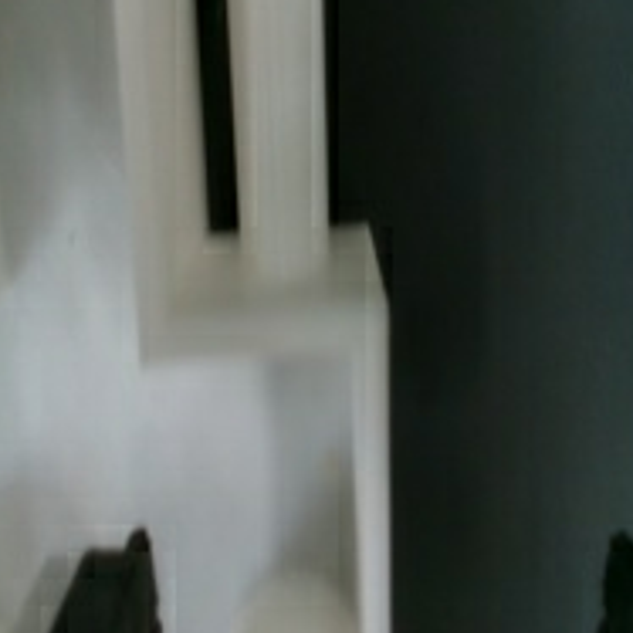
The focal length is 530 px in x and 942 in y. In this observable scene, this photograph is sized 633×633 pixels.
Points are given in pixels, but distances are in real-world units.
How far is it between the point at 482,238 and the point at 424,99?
2.0cm

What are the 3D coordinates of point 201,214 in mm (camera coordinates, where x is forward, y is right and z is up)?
(101, -21, 11)

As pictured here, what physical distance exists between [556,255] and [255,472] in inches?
2.66

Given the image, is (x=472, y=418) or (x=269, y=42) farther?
(x=472, y=418)

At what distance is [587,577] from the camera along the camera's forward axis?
0.12 meters

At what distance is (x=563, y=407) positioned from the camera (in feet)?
0.37

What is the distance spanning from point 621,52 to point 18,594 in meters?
0.14

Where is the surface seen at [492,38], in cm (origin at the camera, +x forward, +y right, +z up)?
(10.3, 3.4, 3.0)

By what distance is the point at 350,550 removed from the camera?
0.11 metres

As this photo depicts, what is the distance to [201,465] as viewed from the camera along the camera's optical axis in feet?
0.37

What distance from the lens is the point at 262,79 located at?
0.09 m

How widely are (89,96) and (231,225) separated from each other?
0.03m

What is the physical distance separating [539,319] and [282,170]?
6.0 centimetres

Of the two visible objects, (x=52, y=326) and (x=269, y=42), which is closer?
(x=269, y=42)

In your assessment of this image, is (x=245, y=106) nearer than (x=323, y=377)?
Yes

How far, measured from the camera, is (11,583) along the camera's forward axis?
11.6cm

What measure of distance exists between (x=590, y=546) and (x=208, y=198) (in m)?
0.09

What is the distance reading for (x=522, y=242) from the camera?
4.27 inches

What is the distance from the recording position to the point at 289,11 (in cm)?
8.2

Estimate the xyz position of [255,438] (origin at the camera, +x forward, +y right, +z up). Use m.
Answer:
(0.111, -0.012, -0.014)

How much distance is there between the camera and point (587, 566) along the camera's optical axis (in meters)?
0.12
